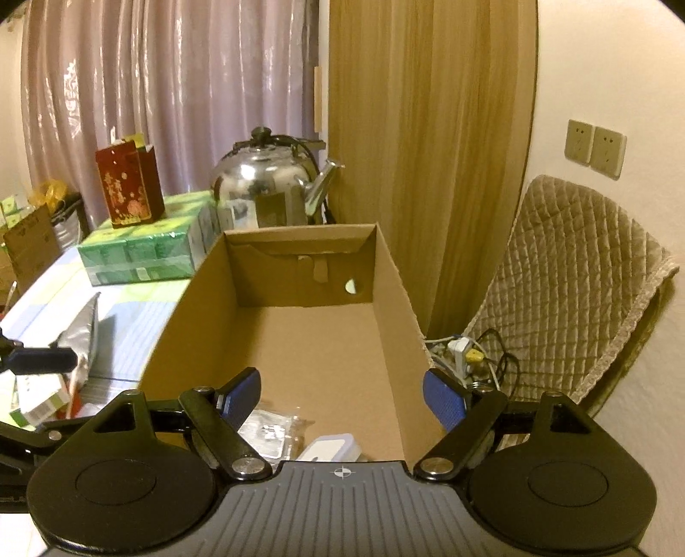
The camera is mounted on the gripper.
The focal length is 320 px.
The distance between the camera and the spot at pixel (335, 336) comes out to 422 mm.
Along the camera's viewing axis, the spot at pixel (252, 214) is 560 mm out.
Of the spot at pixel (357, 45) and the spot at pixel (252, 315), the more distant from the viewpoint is the spot at pixel (357, 45).
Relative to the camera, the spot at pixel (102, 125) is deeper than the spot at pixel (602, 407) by 704 mm.
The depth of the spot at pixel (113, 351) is 378 mm.
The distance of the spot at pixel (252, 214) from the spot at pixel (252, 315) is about 203 mm.
